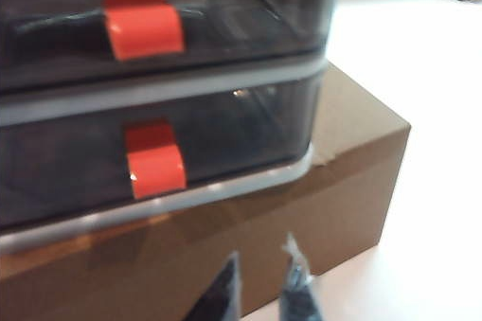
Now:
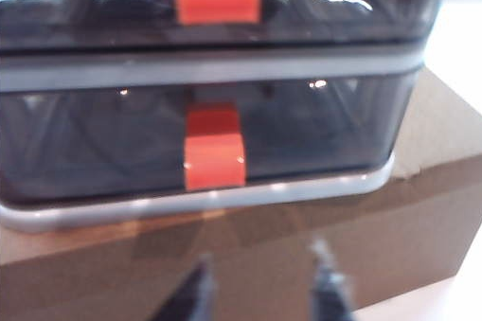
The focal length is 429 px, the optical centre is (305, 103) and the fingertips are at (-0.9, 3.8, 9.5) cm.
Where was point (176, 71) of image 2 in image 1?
[115, 98]
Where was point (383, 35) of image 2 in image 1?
[290, 48]
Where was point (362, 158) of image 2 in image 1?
[285, 152]
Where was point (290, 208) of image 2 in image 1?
[227, 204]
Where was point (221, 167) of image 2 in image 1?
[164, 175]
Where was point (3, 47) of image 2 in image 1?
out of view
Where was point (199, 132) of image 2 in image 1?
[139, 148]
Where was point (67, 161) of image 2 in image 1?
[8, 189]
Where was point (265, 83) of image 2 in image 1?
[194, 98]
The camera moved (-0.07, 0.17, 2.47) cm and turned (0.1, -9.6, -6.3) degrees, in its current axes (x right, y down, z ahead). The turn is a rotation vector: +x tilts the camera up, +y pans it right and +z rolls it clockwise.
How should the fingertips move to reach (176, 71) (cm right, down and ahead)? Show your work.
Match in image 1: (115, 98)
Lens distortion: small
Without the rotation = (115, 98) rotated by (-0.1, 9.6, 6.3) degrees = (197, 83)
Shift in x = 197 − 176 = 21 px
Pixels from centre = 197 − 305 = -108 px
Depth = (focal length × move right − pixels from centre × move ahead) ÷ shift = (429 × (-0.07) − (-108) × 2.47) ÷ 21 = (-30.03 − (-266.76)) ÷ 21 = 236.73 ÷ 21 = 11.3 cm
Right of the camera = (x − centre x) × depth ÷ focal length = (176 − 305) × 11.3 ÷ 429 = -3.4 cm
Down from the camera = (y − centre y) × depth ÷ focal length = (71 − 103) × 11.3 ÷ 429 = -0.8 cm
From the fingertips = (right, down, depth) − fingertips = (-3.4, -0.8, 11.3) − (-0.9, 3.8, 9.5) = (-2.5, -4.6, 1.8) cm
Between the fingers? no
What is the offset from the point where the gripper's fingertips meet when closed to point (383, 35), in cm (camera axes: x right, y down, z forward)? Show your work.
Match in image 1: (290, 48)
Lens distortion: small
Without the rotation = (290, 48) rotated by (-0.1, 9.6, 6.3) degrees = (368, 51)
Shift in y = 51 − 35 = 16 px
Pixels from centre = 51 − 103 = -52 px
Depth = (focal length × move down − pixels from centre × move ahead) ÷ shift = (429 × 0.17 − (-52) × 2.47) ÷ 16 = (72.93 − (-128.44)) ÷ 16 = 201.37 ÷ 16 = 12.6 cm
Right of the camera = (x − centre x) × depth ÷ focal length = (383 − 305) × 12.6 ÷ 429 = 2.3 cm
Down from the camera = (y − centre y) × depth ÷ focal length = (35 − 103) × 12.6 ÷ 429 = -2.0 cm
From the fingertips = (right, down, depth) − fingertips = (2.3, -2.0, 12.6) − (-0.9, 3.8, 9.5) = (3.2, -5.8, 3.1) cm
Between the fingers? no
